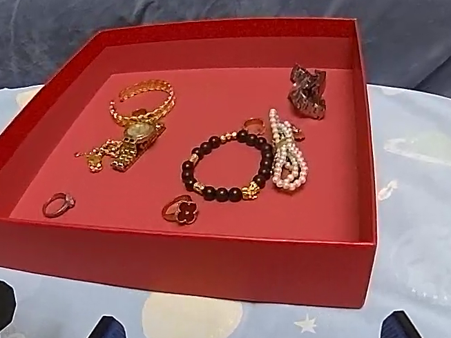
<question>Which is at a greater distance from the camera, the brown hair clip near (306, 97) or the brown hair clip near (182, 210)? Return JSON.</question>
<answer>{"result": "brown hair clip near (306, 97)"}</answer>
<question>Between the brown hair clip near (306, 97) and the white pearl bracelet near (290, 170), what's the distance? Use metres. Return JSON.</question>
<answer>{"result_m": 0.07}</answer>
